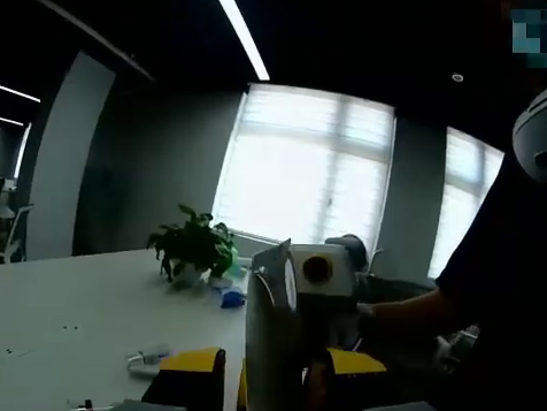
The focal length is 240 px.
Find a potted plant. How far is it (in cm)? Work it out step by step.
Pixel: (199, 246)
Edge pixels: (168, 225), (220, 276)
Size in the image = √((220 - 168)² + (276 - 225)²) = 73 px
Real size ≈ 33.5 cm
Depth = focal length × real size / size in the image = 240 × 33.5 / 73 = 110.1 cm
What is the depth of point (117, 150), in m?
2.736
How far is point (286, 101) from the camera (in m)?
2.447
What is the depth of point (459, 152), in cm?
209.1
